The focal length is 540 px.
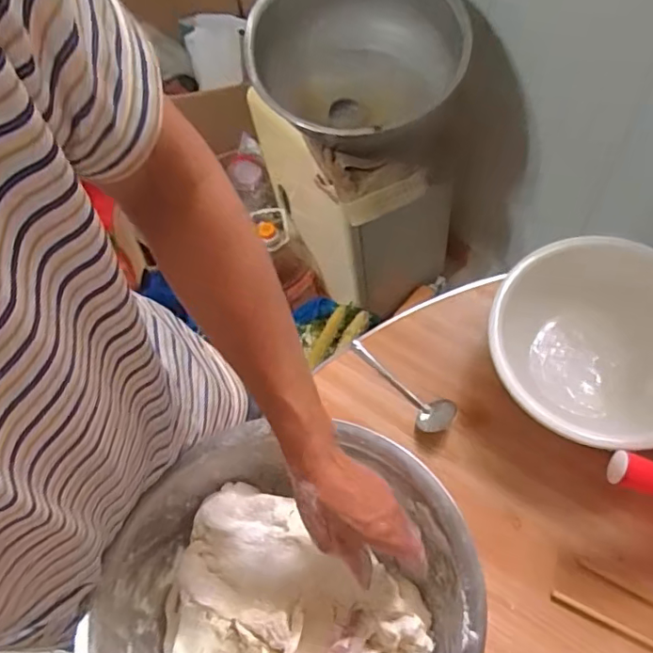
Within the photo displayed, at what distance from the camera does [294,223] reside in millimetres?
1430

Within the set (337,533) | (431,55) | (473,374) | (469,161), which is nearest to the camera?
(337,533)

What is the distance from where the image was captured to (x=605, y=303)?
0.610 meters

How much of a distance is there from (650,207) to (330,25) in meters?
0.709

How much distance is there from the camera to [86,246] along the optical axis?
1.110 feet

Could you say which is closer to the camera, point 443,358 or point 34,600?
point 34,600

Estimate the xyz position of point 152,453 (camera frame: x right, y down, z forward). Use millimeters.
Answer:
(-153, 120, 501)

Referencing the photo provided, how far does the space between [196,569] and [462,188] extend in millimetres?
1104

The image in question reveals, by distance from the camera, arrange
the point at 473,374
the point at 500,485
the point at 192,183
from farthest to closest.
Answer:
1. the point at 473,374
2. the point at 500,485
3. the point at 192,183

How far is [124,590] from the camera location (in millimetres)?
525

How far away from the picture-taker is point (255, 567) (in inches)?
21.25

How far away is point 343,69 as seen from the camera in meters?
1.174

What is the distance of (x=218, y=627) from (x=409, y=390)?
1.144 feet

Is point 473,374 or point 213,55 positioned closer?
point 473,374

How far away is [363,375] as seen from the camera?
2.306 ft

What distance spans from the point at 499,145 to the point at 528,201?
0.153 metres

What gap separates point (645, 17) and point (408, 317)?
396 millimetres

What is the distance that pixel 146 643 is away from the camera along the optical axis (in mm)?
537

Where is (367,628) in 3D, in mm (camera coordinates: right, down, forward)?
(42, 305, 504)

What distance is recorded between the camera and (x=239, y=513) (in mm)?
577

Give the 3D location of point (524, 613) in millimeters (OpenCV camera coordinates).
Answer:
(218, 314, 530)

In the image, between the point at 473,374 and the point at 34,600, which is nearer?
the point at 34,600

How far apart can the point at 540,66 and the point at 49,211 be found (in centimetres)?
57.3
